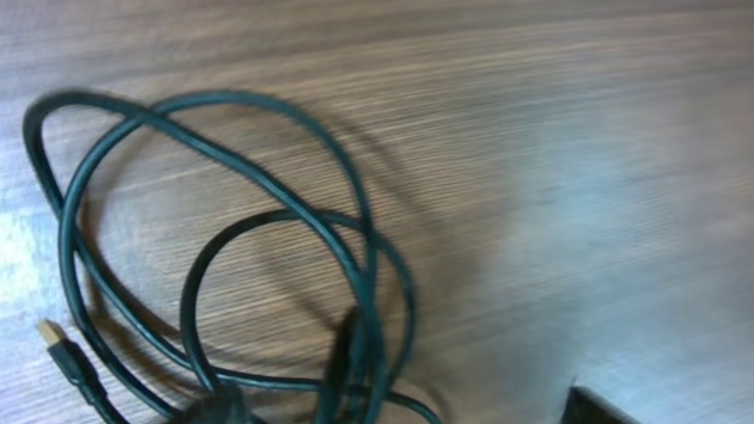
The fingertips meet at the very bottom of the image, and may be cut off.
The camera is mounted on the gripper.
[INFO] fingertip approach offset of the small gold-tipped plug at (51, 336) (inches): 3.6
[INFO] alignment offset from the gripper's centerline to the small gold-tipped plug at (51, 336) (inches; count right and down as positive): [-6.3, 2.1]
